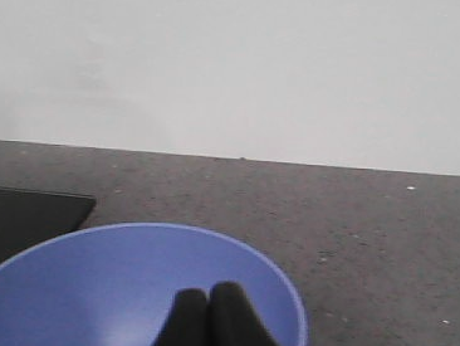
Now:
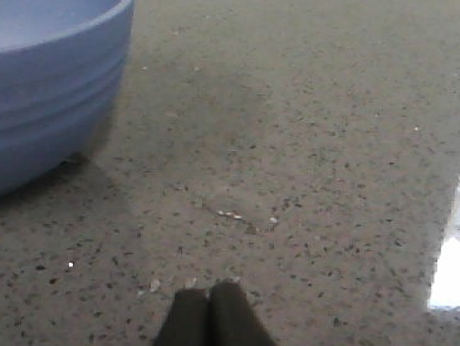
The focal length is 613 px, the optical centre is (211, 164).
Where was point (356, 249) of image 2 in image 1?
out of view
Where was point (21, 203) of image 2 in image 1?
out of view
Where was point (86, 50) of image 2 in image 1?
out of view
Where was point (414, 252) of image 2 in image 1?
out of view
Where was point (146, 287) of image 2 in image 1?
out of view
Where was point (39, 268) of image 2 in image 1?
out of view
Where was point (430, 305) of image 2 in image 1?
out of view
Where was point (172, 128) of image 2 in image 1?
out of view
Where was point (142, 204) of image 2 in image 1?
out of view
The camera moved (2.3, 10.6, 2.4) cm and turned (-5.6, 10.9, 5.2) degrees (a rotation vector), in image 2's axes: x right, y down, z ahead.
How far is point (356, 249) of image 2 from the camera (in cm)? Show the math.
In image 1: out of view, so can't triangulate
Depth ~ 21.8 cm
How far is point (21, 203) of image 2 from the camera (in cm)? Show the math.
In image 1: out of view, so can't triangulate
Depth ~ 24.1 cm
